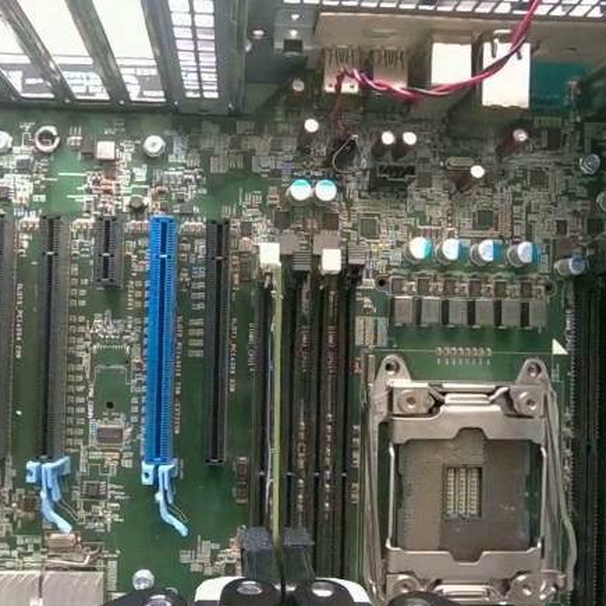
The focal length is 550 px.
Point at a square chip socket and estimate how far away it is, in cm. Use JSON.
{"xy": [464, 474], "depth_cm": 21.1}
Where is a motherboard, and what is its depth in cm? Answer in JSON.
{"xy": [470, 183], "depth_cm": 20.9}
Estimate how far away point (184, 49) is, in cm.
16.8
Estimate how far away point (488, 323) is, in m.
0.209
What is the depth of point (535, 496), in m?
0.213
